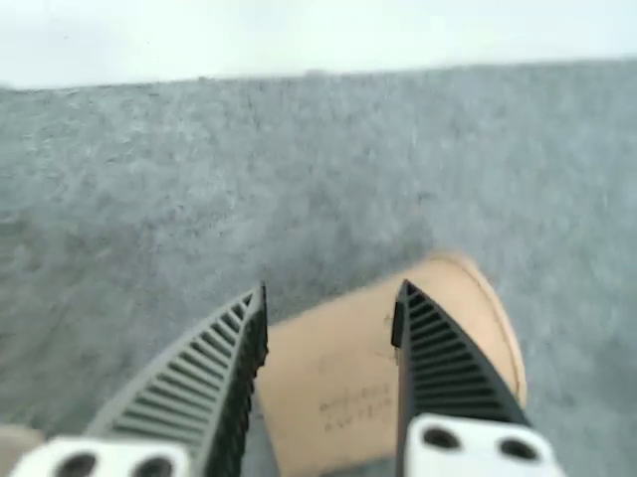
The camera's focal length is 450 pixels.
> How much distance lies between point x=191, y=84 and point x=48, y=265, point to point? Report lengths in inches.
Approximately 6 in.
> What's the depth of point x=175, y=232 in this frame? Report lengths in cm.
Approximately 23 cm.
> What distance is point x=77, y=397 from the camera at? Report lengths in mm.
Approximately 188 mm.
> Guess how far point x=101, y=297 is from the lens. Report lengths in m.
Approximately 0.21 m.
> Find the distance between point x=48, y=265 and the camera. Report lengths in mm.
Approximately 213 mm.
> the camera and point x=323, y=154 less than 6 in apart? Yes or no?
No.
